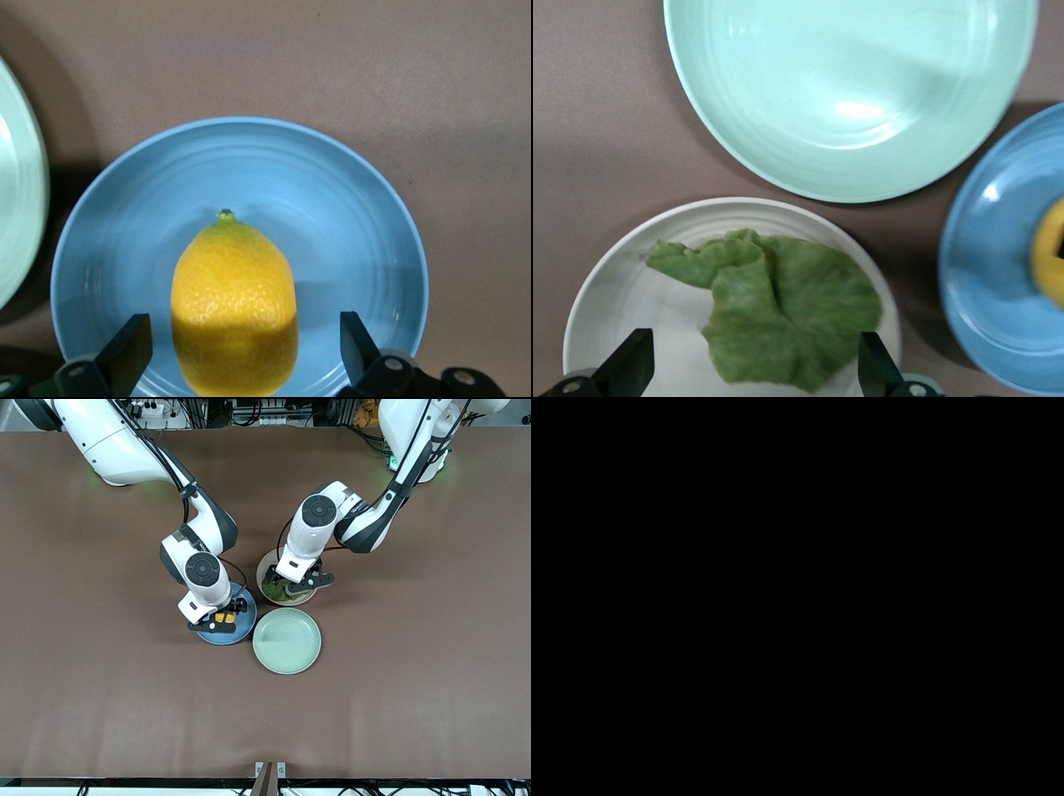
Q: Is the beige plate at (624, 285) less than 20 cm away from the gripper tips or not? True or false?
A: true
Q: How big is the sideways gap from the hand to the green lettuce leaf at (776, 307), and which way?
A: Roughly 0.9 cm right.
